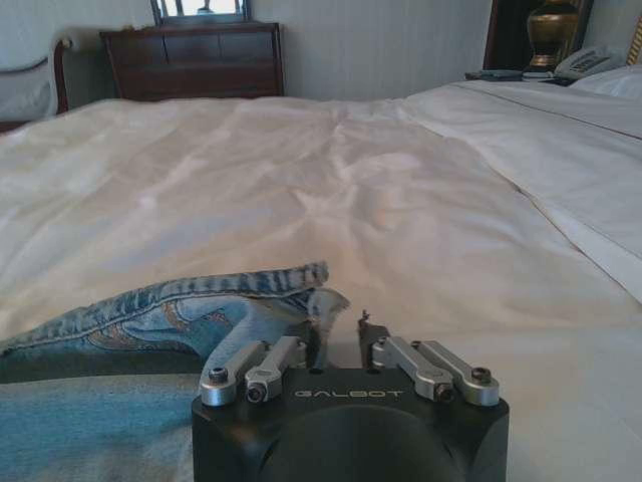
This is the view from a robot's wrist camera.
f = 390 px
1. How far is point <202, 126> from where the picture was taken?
Approximately 0.956 m.
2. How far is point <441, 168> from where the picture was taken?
Approximately 0.574 m.
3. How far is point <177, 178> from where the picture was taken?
Approximately 0.603 m.
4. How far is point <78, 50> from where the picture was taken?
Approximately 2.386 m.
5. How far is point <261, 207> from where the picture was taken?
Approximately 0.513 m.
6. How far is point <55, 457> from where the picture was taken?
Approximately 0.210 m.
